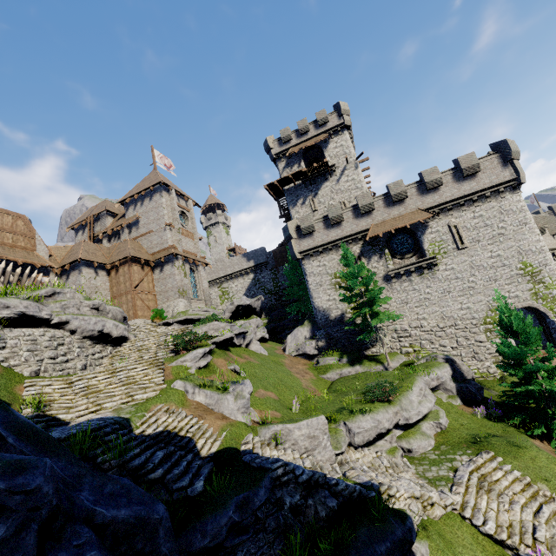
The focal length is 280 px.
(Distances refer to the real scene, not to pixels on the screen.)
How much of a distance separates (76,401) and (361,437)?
12.8 metres

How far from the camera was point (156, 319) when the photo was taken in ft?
89.3

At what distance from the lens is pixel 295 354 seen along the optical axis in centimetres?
2650

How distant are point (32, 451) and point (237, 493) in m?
4.55

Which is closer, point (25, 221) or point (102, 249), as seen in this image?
point (25, 221)

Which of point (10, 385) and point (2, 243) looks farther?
point (2, 243)

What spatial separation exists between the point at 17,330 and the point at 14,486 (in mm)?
12661

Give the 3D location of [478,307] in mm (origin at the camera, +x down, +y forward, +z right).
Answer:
(2421, 23125, 16657)

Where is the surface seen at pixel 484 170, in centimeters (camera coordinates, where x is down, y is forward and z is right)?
(-928, 2405, 1785)

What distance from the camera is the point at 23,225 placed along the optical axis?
76.0ft

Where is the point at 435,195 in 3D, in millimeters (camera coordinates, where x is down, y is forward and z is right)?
(-7494, 25109, 14242)

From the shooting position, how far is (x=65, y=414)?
10.7 m

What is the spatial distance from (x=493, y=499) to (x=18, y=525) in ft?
47.3

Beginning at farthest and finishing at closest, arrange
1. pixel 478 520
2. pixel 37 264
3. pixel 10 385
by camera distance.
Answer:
pixel 37 264
pixel 10 385
pixel 478 520

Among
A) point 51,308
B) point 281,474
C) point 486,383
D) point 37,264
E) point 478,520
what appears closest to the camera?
point 281,474

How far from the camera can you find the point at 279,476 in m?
7.69

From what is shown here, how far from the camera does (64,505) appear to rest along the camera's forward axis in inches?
200

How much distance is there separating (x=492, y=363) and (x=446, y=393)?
23.0ft

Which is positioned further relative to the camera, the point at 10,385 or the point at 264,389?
the point at 264,389

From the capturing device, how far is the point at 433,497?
32.9 feet

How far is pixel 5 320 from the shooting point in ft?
43.7

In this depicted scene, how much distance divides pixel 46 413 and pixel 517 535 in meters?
17.2

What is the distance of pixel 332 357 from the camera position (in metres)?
23.6
